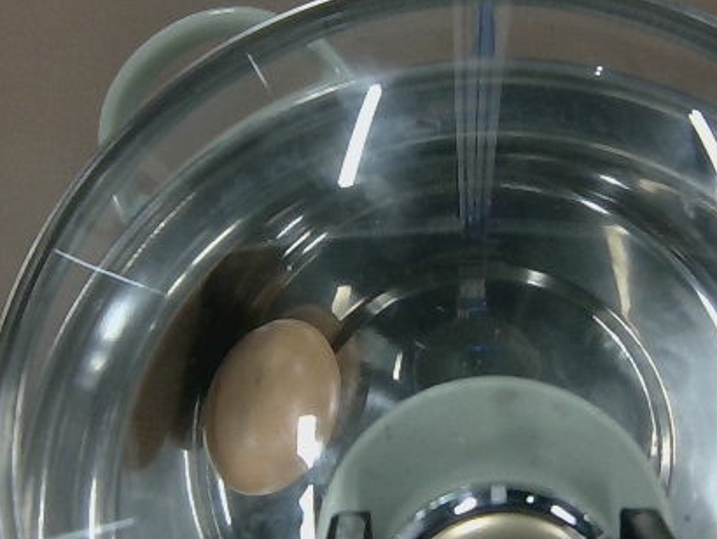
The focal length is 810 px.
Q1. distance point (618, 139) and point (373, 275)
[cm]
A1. 9.8 cm.

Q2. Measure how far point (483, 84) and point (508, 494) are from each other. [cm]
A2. 11.1 cm.

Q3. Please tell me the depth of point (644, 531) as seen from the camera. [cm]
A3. 14.0 cm.

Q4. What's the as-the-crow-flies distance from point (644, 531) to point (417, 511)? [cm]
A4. 4.1 cm.

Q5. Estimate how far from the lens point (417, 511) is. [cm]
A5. 14.0 cm.

